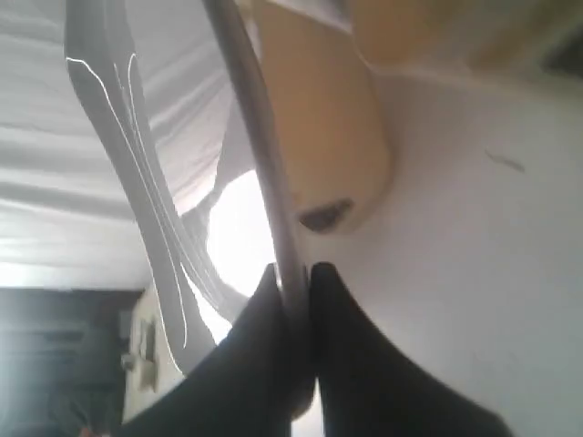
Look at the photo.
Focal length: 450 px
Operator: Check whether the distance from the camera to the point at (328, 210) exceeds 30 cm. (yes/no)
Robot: Yes.
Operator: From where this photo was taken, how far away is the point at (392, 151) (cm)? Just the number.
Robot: 49.4
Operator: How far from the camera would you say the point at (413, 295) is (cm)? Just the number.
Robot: 43.1
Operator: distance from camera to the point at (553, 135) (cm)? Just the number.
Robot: 32.6
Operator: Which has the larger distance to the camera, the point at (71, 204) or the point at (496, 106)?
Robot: point at (71, 204)
